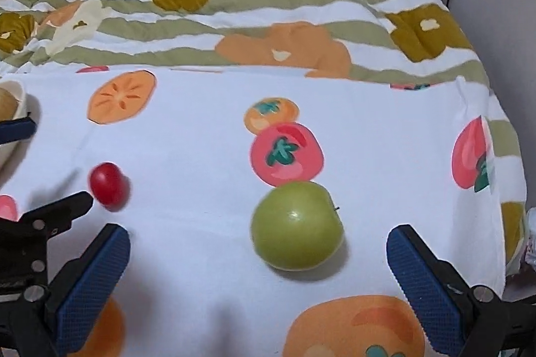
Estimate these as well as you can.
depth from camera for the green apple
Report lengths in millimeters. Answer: The distance from the camera to the green apple is 159 mm.
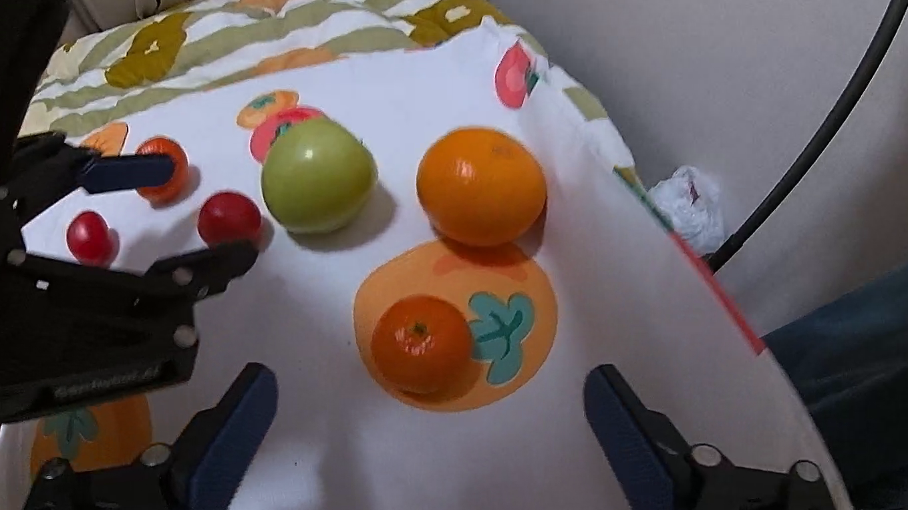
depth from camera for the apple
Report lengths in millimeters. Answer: The distance from the camera to the apple is 169 mm.
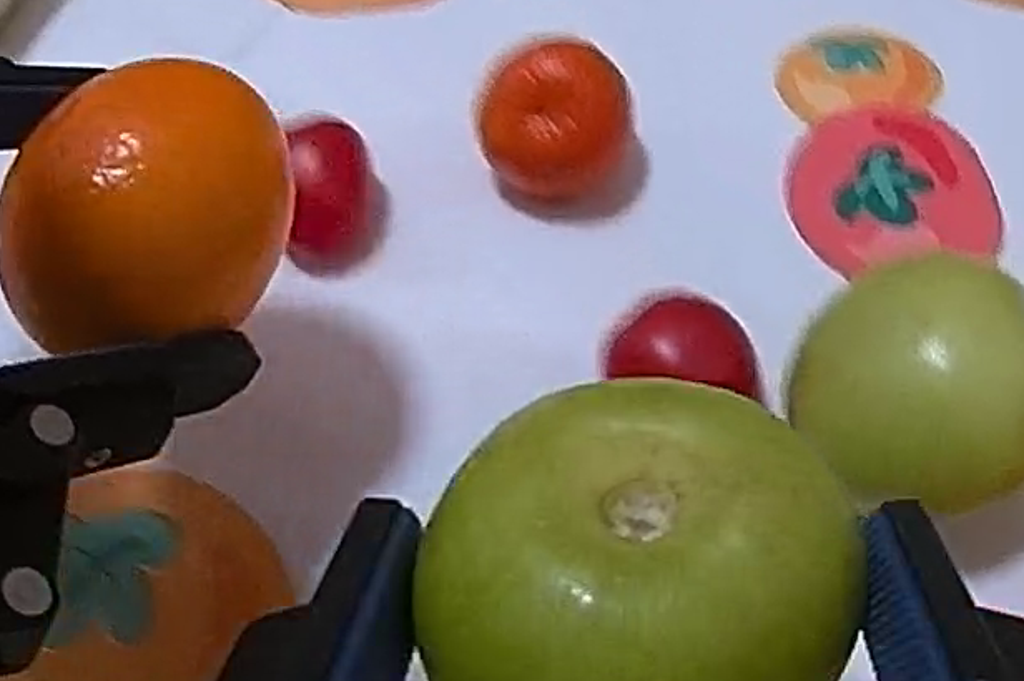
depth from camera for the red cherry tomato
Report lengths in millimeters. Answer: The distance from the camera to the red cherry tomato is 204 mm.
